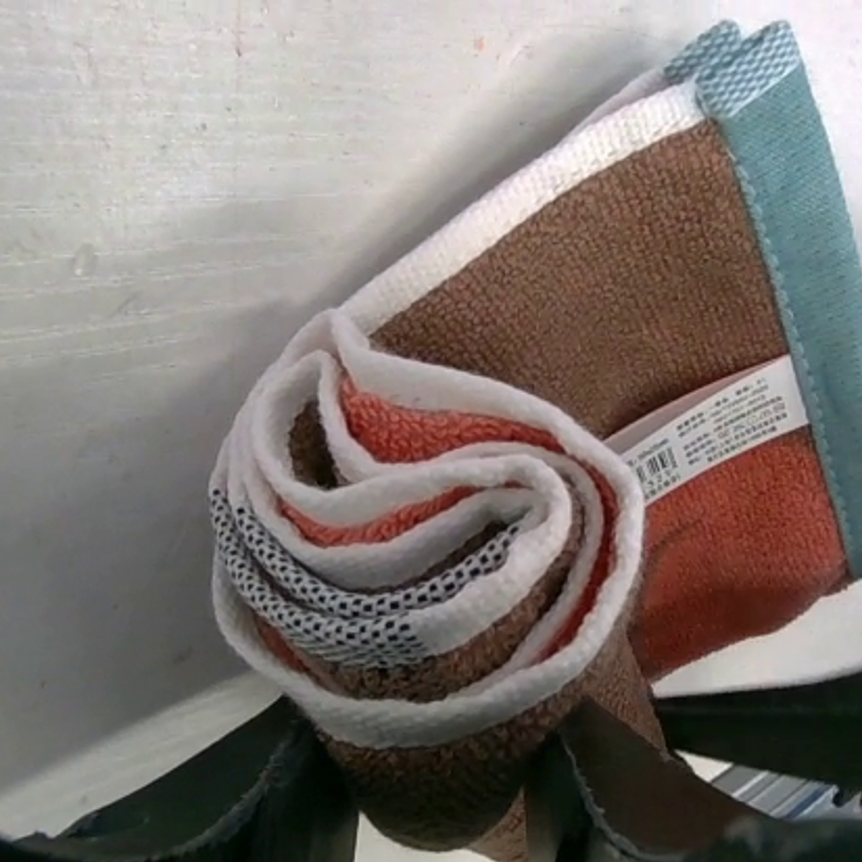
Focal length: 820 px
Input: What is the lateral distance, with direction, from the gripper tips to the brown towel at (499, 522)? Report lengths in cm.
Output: Right by 0.9 cm
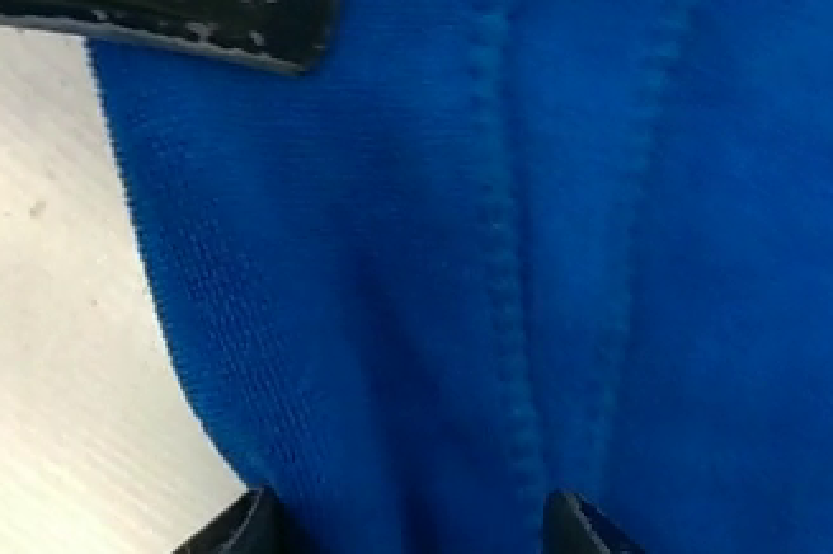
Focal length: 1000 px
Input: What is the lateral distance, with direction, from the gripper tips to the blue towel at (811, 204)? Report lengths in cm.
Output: Right by 6.1 cm
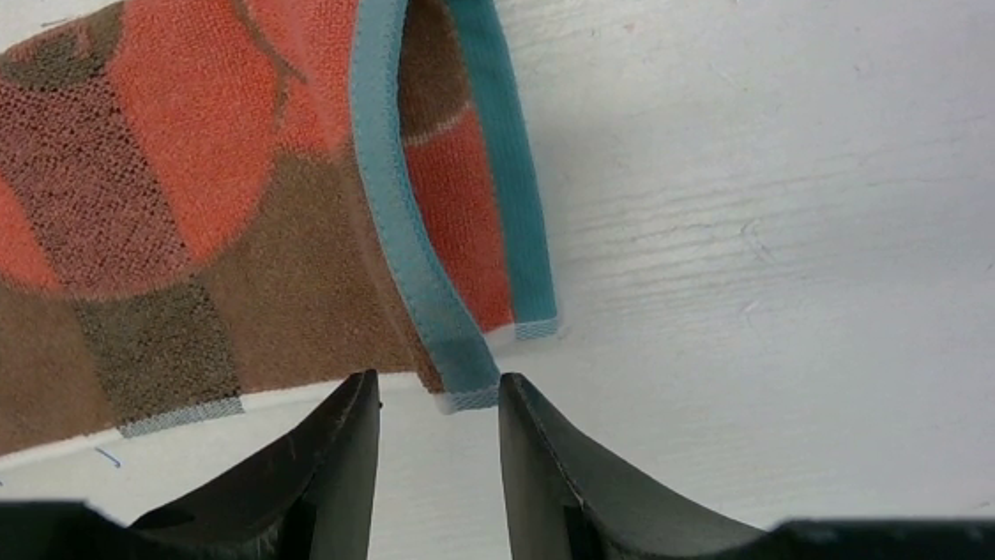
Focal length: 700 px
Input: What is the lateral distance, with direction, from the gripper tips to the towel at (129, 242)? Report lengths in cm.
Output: Left by 9.8 cm
